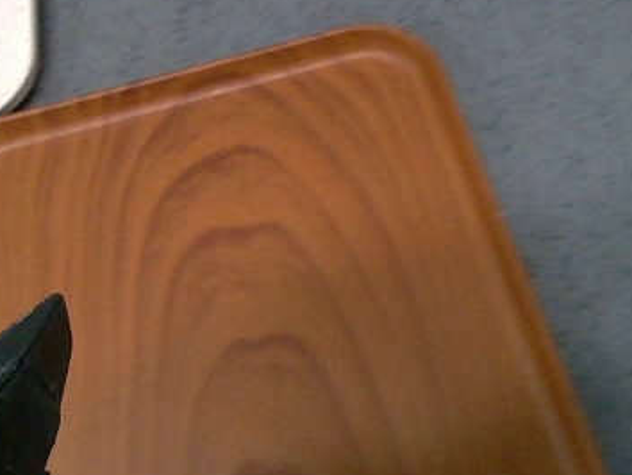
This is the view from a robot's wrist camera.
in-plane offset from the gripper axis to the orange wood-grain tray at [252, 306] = 2.1 centimetres left, 10.9 centimetres down
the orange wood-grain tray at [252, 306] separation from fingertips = 16.4 centimetres
